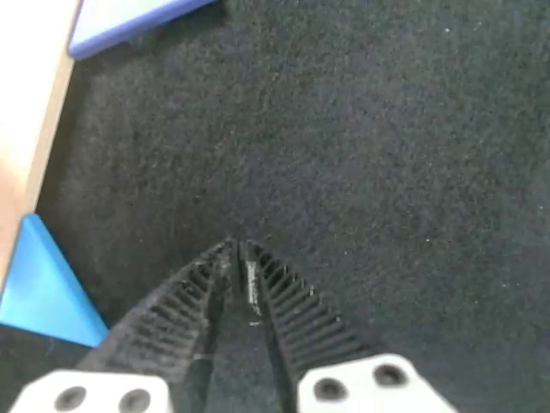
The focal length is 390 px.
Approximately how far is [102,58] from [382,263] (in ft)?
0.374

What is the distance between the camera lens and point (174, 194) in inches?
5.11

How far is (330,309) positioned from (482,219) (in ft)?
0.238

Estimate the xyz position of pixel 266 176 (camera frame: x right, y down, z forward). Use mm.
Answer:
(-1, -8, 130)

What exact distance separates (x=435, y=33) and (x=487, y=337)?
0.346ft

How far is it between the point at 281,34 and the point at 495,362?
0.135 metres

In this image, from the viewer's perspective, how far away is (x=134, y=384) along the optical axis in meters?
0.073

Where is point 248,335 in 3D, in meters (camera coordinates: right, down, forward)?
(-0.007, 0.047, 0.135)

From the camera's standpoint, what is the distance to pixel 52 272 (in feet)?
0.401

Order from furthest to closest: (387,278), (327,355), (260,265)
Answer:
(387,278) → (260,265) → (327,355)

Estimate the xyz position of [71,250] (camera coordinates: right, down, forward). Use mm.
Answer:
(-66, 17, 130)

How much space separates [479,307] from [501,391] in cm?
3.3

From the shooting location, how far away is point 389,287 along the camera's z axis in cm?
13.5

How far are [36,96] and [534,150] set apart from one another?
0.160m

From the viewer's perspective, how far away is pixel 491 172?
133 mm

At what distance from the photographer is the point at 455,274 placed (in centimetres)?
13.6

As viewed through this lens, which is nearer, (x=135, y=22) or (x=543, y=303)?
(x=135, y=22)

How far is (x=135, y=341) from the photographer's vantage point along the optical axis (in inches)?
3.34

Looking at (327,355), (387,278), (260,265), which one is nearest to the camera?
(327,355)

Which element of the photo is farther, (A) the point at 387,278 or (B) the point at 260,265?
(A) the point at 387,278

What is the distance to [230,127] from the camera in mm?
129

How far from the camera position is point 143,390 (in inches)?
2.85
